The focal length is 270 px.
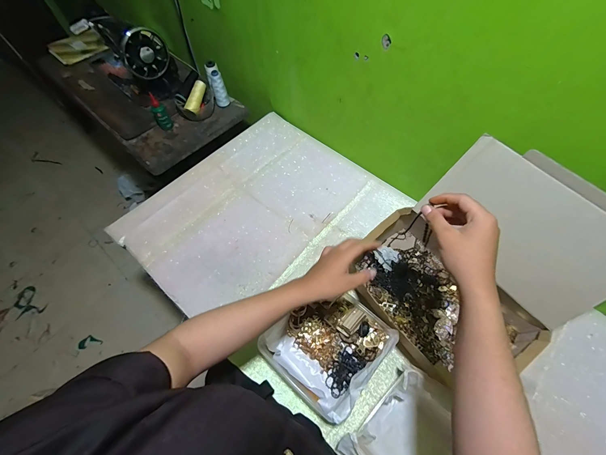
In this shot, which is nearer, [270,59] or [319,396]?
[319,396]

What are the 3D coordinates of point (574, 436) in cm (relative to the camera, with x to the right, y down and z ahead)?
(47.9, 36.8, 48.3)

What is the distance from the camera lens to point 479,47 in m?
0.425

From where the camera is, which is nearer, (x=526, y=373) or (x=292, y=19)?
(x=526, y=373)

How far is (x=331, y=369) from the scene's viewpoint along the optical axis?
0.541 meters

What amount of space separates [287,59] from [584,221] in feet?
2.378

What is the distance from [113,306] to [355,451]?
1.404 meters

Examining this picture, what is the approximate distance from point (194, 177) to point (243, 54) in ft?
1.402

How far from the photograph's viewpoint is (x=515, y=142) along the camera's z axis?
0.467 meters

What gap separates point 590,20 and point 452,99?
7.20 inches

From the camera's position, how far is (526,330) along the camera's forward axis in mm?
533

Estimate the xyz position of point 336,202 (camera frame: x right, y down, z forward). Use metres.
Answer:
(0.091, -0.069, 0.746)

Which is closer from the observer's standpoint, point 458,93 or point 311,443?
point 311,443

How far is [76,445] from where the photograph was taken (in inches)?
6.91

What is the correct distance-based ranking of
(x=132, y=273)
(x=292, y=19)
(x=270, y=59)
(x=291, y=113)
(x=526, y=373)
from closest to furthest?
(x=526, y=373) → (x=292, y=19) → (x=270, y=59) → (x=291, y=113) → (x=132, y=273)

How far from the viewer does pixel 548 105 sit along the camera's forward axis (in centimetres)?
41.3

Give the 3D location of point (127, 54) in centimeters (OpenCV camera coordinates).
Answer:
(-49.5, -48.9, 77.3)

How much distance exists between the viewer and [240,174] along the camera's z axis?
804 mm

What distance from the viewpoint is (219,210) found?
74.1cm

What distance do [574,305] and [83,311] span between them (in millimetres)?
1766

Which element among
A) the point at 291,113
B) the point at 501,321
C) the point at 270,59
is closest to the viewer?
the point at 501,321

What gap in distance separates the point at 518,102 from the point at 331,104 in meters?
0.418

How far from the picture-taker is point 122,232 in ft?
2.303
